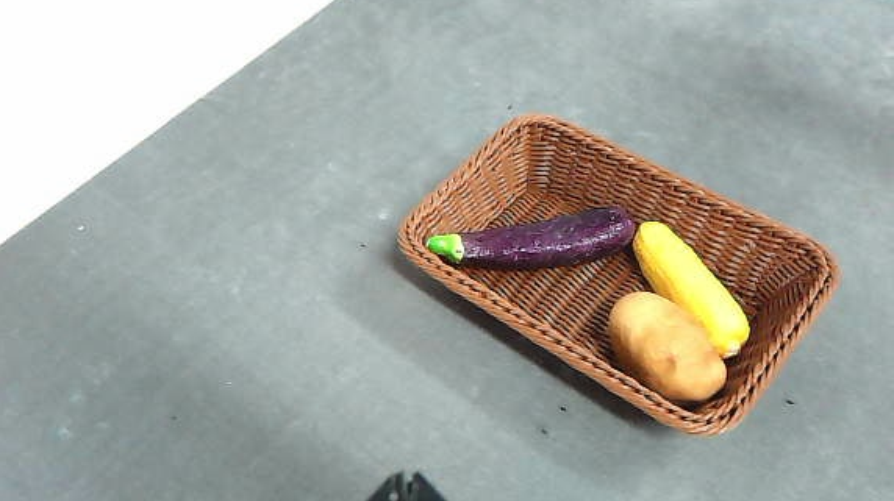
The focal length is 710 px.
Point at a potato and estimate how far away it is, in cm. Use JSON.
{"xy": [663, 345], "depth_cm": 49.7}
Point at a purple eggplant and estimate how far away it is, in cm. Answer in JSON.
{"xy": [593, 234], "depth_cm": 58.4}
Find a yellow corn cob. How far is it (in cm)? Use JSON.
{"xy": [677, 273], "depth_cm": 54.9}
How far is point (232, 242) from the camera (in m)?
0.680
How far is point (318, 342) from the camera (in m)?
0.606
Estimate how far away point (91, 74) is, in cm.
69.2
